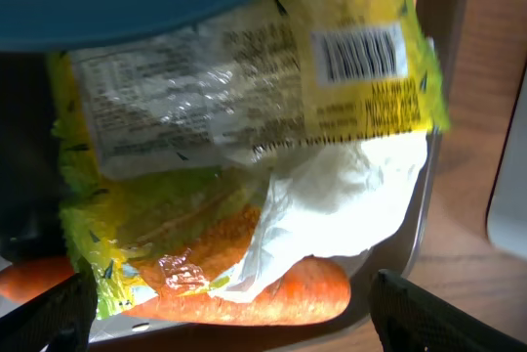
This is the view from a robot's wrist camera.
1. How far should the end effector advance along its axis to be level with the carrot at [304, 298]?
Roughly 1.9 cm.
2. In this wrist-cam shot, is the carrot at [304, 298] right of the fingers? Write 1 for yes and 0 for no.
1
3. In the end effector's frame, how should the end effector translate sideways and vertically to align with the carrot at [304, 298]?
Right 2.9 cm, down 2.4 cm.
